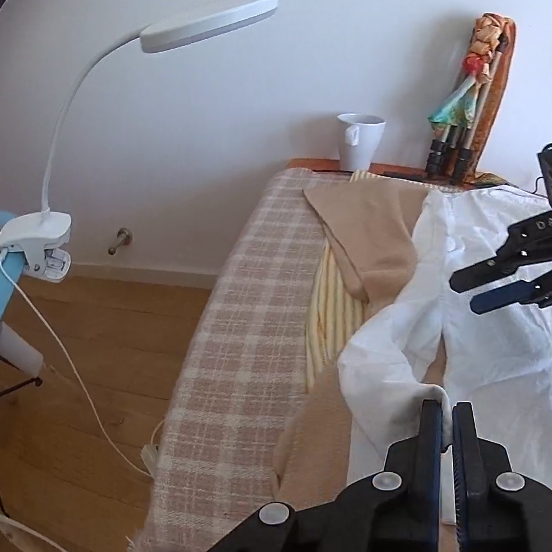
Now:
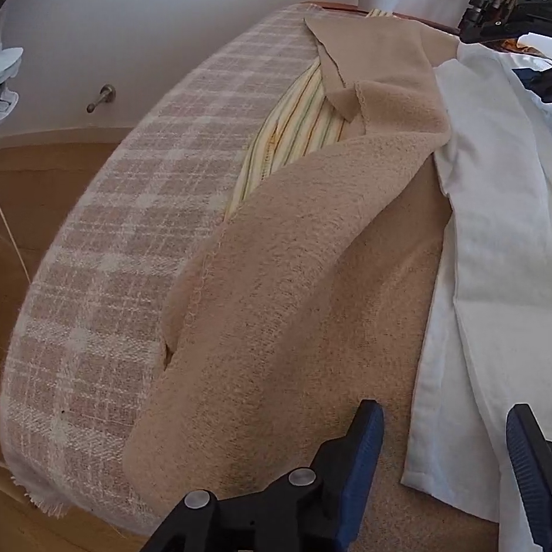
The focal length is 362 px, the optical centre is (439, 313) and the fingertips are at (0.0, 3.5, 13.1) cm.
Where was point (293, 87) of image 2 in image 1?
[319, 273]
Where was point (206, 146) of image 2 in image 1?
[274, 333]
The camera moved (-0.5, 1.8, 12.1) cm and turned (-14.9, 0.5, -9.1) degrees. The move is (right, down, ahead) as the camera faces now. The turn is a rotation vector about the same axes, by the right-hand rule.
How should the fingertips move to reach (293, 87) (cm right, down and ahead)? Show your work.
Same point in image 1: (319, 273)
Lens distortion: too large to triangulate
Estimated depth ~ 21.6 cm
Right of the camera ~ -10.9 cm
Down from the camera ~ -16.9 cm
Offset = (right, down, depth) - fingertips = (-10.9, -16.9, 21.6) - (0.0, 3.5, 13.1) = (-10.9, -20.4, 8.5) cm
Between the fingers? no
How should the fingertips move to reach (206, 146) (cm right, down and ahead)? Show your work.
Same point in image 1: (274, 333)
Lens distortion: too large to triangulate
Estimated depth ~ 16.7 cm
Right of the camera ~ -14.0 cm
Down from the camera ~ -10.1 cm
Offset = (right, down, depth) - fingertips = (-14.0, -10.1, 16.7) - (0.0, 3.5, 13.1) = (-14.0, -13.6, 3.6) cm
Between the fingers? no
